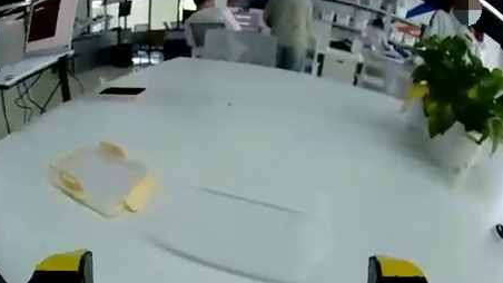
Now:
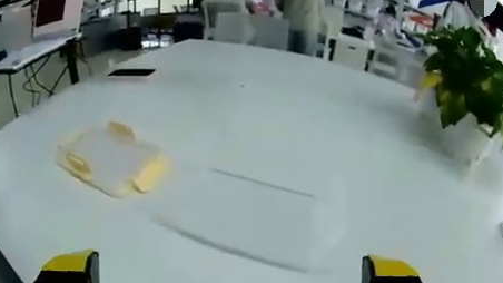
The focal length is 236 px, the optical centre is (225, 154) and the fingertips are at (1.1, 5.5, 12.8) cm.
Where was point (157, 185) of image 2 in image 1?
[146, 204]
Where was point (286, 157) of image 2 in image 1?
[274, 175]
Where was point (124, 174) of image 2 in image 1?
[115, 194]
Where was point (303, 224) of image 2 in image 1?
[291, 240]
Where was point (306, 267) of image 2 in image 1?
out of view
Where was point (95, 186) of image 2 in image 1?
[87, 205]
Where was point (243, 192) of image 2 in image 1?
[231, 210]
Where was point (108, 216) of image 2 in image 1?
[100, 235]
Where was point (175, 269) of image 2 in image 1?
out of view
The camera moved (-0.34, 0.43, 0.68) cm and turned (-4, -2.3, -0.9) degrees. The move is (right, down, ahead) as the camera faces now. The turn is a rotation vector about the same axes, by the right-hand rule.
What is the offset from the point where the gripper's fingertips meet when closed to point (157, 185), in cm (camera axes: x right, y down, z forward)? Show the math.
Match in image 1: (146, 204)
Lens distortion: small
Without the rotation = (146, 204) rotated by (4, 2.3, 0.9) degrees = (157, 185)
Disparity in x = 157 - 157 = 0 px, too small to triangulate
Depth by eye ~ 29.3 cm
Right of the camera ~ -8.8 cm
Down from the camera ~ 4.0 cm
Offset = (right, down, depth) - fingertips = (-8.8, 4.0, 29.3) - (1.1, 5.5, 12.8) = (-9.9, -1.5, 16.5) cm
Between the fingers? no
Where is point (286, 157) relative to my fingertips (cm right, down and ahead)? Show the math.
Match in image 1: (274, 175)
Lens distortion: small
Without the rotation = (274, 175) rotated by (4, 2.3, 0.9) degrees = (284, 159)
Disparity in x = 284 - 286 = -2 px, too small to triangulate
Depth by eye ~ 35.4 cm
Right of the camera ~ 9.4 cm
Down from the camera ~ 0.5 cm
Offset = (right, down, depth) - fingertips = (9.4, 0.5, 35.4) - (1.1, 5.5, 12.8) = (8.3, -5.0, 22.6) cm
Between the fingers? no
